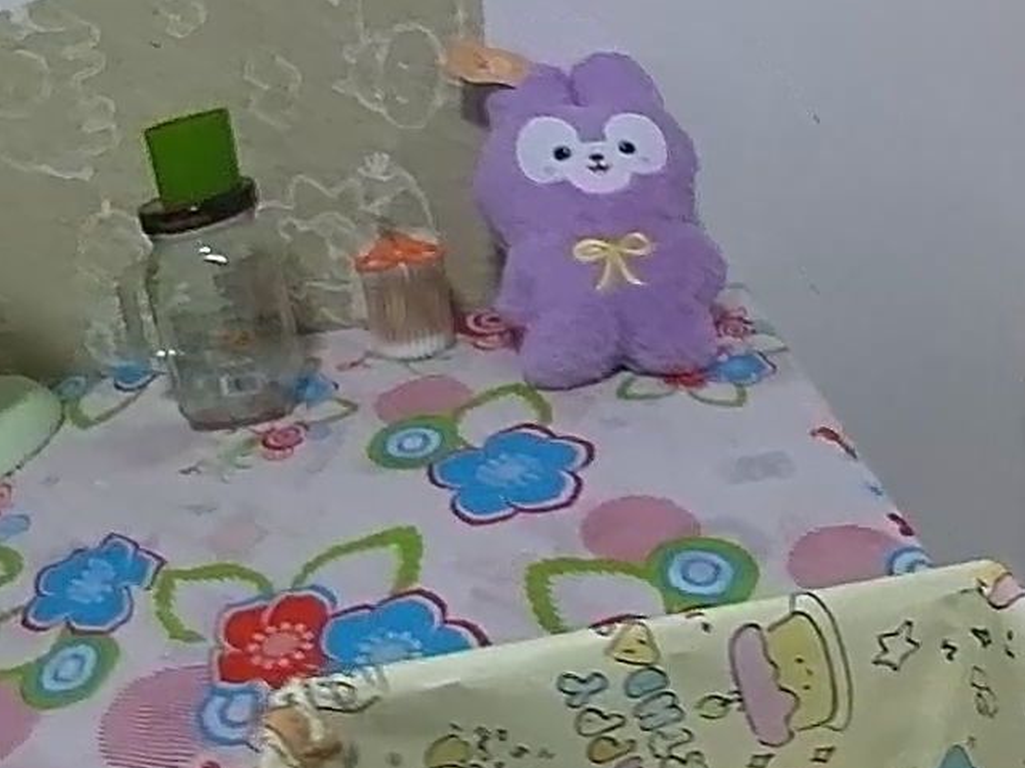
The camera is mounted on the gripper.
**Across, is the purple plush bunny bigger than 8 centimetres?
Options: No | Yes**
Yes

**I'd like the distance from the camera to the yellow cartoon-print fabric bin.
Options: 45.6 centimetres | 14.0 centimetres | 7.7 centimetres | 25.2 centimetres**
25.2 centimetres

